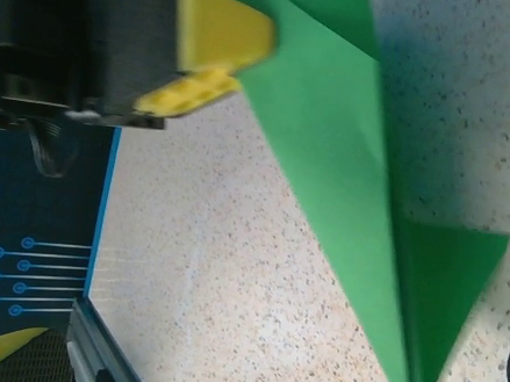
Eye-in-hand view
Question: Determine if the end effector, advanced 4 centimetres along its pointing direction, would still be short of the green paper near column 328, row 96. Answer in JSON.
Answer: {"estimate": true}

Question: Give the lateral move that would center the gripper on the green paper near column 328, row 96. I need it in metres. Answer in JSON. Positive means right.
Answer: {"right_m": 0.016}

